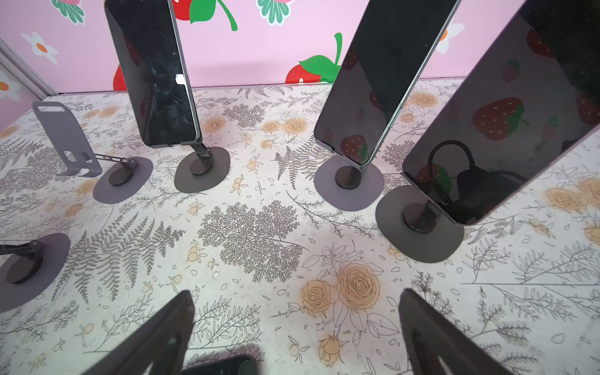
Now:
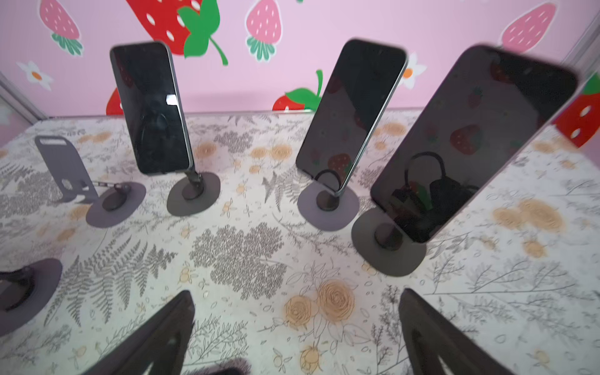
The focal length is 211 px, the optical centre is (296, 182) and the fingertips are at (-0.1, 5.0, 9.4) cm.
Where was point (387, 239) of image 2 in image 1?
[418, 221]
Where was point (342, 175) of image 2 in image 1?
[364, 150]
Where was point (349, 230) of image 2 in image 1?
[373, 210]
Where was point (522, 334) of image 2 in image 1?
[585, 334]
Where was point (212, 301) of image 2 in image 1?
[222, 282]
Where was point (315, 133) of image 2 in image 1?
[334, 103]
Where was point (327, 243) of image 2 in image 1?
[348, 224]
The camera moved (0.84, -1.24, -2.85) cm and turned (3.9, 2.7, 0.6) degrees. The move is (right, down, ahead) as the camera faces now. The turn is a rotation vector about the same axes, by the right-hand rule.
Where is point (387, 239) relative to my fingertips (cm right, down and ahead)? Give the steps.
Same point in image 1: (418, 221)
Lens distortion: small
Without the rotation = (418, 221) rotated by (-3.9, -2.7, -0.6) degrees = (407, 234)
Disparity in x = 407 − 387 = 20 px
Pixels from centre = 407 − 296 = 111 px
Depth = (focal length × move right − pixels from centre × move ahead) ÷ disparity = (211 × 0.84 − 111 × (-2.85)) ÷ 20 = (177.24 − (-316.35)) ÷ 20 = 493.59 ÷ 20 = 24.7 cm
Right of the camera ≈ 10.7 cm
Down from the camera ≈ 6.3 cm
From the fingertips = (right, down, depth) − fingertips = (10.7, 6.3, 24.7) − (-0.1, 5.0, 9.4) = (10.8, 1.3, 15.3) cm
Would the fingertips close on that exact spot? no
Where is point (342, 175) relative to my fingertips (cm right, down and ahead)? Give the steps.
Same point in image 1: (364, 150)
Lens distortion: small, but non-square pixels can throw off triangulation
Depth ≈ 22.8 cm
Right of the camera = (x − centre x) × depth ÷ focal length = (342 − 296) × 22.8 ÷ 211 = 5.0 cm
Down from the camera = (y − centre y) × depth ÷ focal length = (175 − 182) × 22.8 ÷ 211 = -0.8 cm
From the fingertips = (right, down, depth) − fingertips = (5.0, -0.8, 22.8) − (-0.1, 5.0, 9.4) = (5.1, -5.8, 13.4) cm
Would the fingertips close on that exact spot? no
